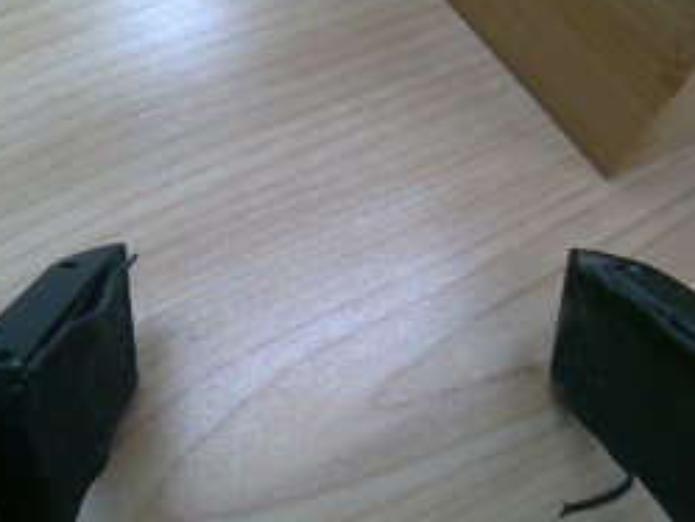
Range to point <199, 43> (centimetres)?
13.9cm.
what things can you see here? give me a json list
["left gripper finger", "right gripper finger", "table surface", "corner of a wooden object"]
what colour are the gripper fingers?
black
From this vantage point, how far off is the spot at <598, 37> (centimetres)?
12.0cm.
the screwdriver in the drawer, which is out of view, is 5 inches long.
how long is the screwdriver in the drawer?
5 inches
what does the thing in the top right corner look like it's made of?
wood, maybe bamboo
